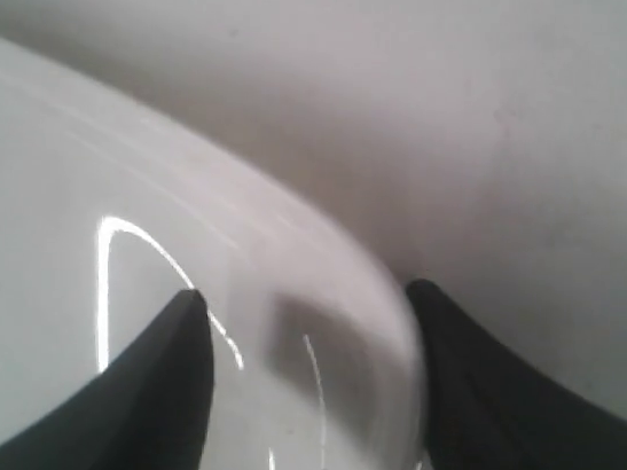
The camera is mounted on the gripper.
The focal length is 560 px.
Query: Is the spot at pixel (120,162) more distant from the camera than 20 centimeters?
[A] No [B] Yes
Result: [A]
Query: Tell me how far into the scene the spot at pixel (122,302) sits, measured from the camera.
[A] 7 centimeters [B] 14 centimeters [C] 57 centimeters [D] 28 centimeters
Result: [B]
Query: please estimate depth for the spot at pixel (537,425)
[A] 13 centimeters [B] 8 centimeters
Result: [B]
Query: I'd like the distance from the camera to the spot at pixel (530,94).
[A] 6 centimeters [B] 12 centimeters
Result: [B]
